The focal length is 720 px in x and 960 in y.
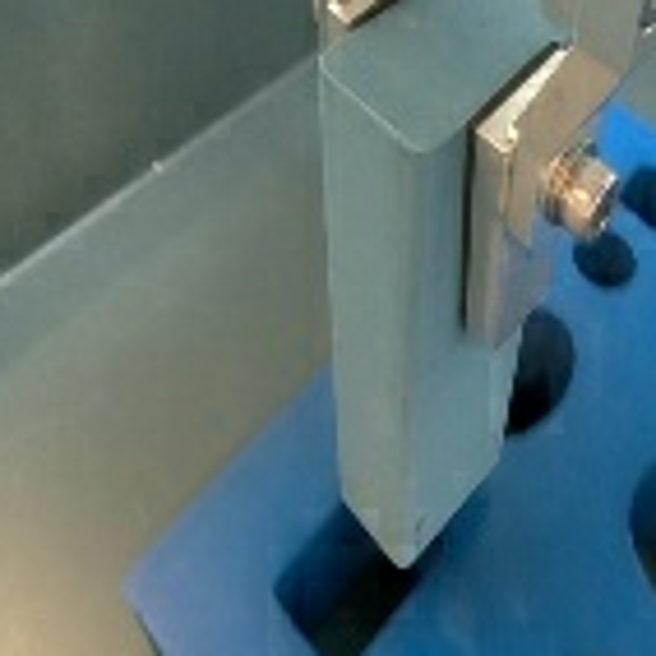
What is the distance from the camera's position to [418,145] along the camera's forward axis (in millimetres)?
111

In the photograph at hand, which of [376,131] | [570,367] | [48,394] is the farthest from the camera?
[48,394]

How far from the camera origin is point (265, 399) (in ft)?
0.928

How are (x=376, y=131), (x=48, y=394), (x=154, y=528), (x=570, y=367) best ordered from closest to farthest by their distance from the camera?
(x=376, y=131) → (x=570, y=367) → (x=154, y=528) → (x=48, y=394)

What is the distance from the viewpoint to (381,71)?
11.9cm

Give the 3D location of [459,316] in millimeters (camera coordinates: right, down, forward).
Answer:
(26, -2, 141)

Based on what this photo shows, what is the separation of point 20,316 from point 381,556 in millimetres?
169

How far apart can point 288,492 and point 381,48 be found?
0.370ft

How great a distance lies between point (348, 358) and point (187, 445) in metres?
0.136

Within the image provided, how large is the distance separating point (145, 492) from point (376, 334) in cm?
15.2

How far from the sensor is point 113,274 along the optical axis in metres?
0.317

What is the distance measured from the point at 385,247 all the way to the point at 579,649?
0.107 metres

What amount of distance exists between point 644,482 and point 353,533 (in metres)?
0.089

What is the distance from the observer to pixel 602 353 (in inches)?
8.90

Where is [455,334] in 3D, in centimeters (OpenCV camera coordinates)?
(2.6, 0.1, 14.3)

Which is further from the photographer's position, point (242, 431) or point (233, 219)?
point (233, 219)

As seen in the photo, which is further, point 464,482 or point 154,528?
point 154,528

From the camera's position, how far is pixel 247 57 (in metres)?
0.362

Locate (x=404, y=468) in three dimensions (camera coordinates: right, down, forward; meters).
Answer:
(0.017, 0.024, 0.158)

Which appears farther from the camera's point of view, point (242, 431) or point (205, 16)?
point (205, 16)

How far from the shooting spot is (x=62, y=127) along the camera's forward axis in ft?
1.041

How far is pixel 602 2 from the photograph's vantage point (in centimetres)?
9.1

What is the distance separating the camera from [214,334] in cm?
29.9
